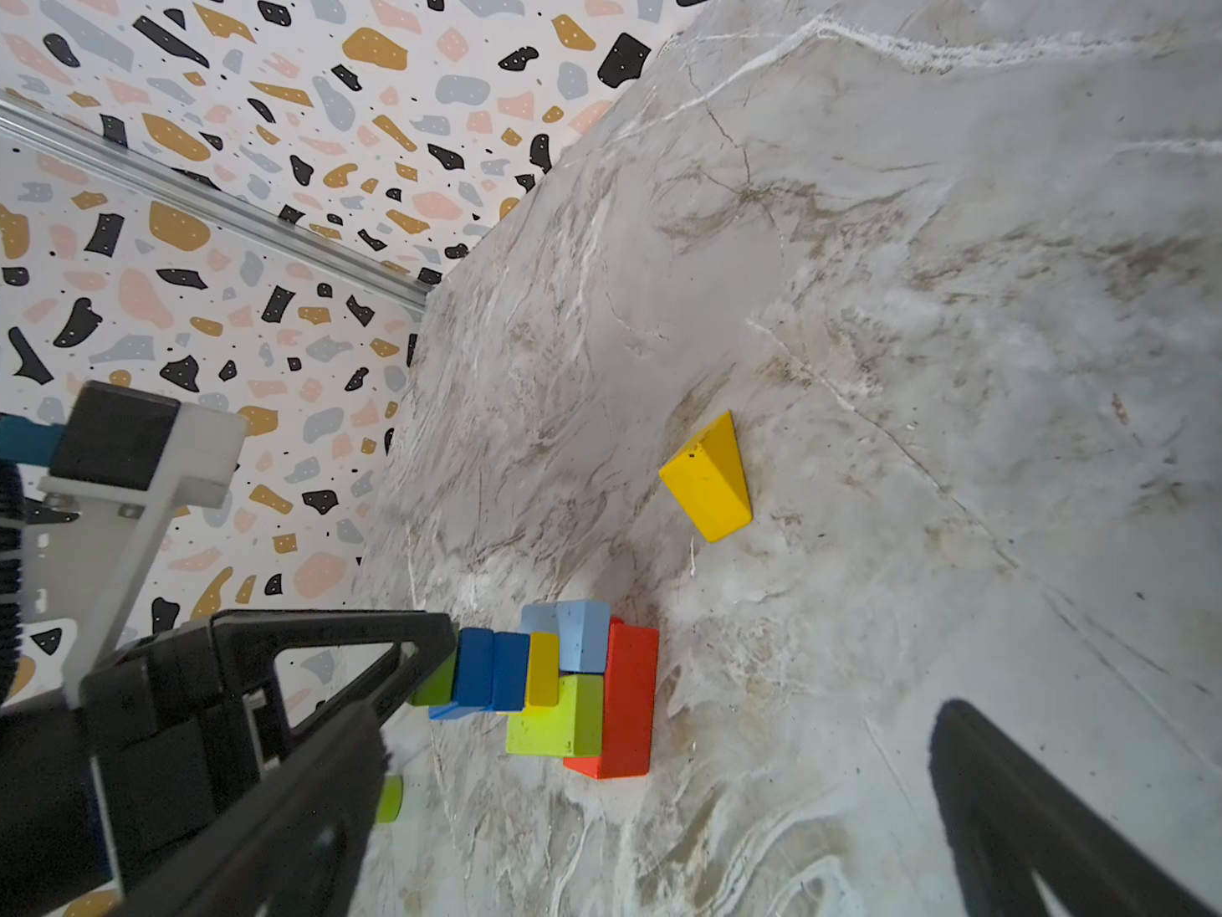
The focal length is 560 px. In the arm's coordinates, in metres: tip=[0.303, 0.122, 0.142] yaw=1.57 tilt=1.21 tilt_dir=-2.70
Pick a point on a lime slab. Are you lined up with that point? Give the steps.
Lime slab: at (554, 724)
Going straight down, the gripper lands at: (974, 748)
Error right in the image ≈ -0.160 m
Error up in the image ≈ 0.014 m
Image right, in the arm's axes = (cos(yaw), sin(yaw)) = (cos(1.57), sin(1.57)) = (0.001, 1.000)
Image up, in the arm's axes = (-sin(yaw), cos(yaw)) = (-1.000, 0.001)
Move = error right × image right + error up × image up = -0.160 × (0.001, 1.000) + 0.014 × (-1.000, 0.001) = (-0.014, -0.160) m
Goal = tip + move = (0.303, 0.122) + (-0.014, -0.160) = (0.289, -0.038) m
Length of the move = √((-0.014)² + (-0.160)²) = 0.161 m
Lined up (within 0.02 m)? 0.161 ≥ 0.02, so no
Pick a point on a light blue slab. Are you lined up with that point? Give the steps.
Light blue slab: at (585, 636)
Going straight down, the gripper lands at: (974, 748)
Error right in the image ≈ -0.139 m
Error up in the image ≈ 0.046 m
Image right, in the arm's axes = (cos(yaw), sin(yaw)) = (cos(1.57), sin(1.57)) = (0.001, 1.000)
Image up, in the arm's axes = (-sin(yaw), cos(yaw)) = (-1.000, 0.001)
Move = error right × image right + error up × image up = -0.139 × (0.001, 1.000) + 0.046 × (-1.000, 0.001) = (-0.046, -0.139) m
Goal = tip + move = (0.303, 0.122) + (-0.046, -0.139) = (0.257, -0.017) m
Length of the move = √((-0.046)² + (-0.139)²) = 0.146 m
Lined up (within 0.02 m)? 0.146 ≥ 0.02, so no
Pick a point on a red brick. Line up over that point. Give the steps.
Red brick: at (626, 694)
Going straight down, the gripper lands at: (974, 748)
Error right in the image ≈ -0.142 m
Error up in the image ≈ 0.026 m
Image right, in the arm's axes = (cos(yaw), sin(yaw)) = (cos(1.57), sin(1.57)) = (0.001, 1.000)
Image up, in the arm's axes = (-sin(yaw), cos(yaw)) = (-1.000, 0.001)
Move = error right × image right + error up × image up = -0.142 × (0.001, 1.000) + 0.026 × (-1.000, 0.001) = (-0.026, -0.142) m
Goal = tip + move = (0.303, 0.122) + (-0.026, -0.142) = (0.277, -0.020) m
Length of the move = √((-0.026)² + (-0.142)²) = 0.144 m
Lined up before moving (within 0.02 m)? 0.144 ≥ 0.02, so no
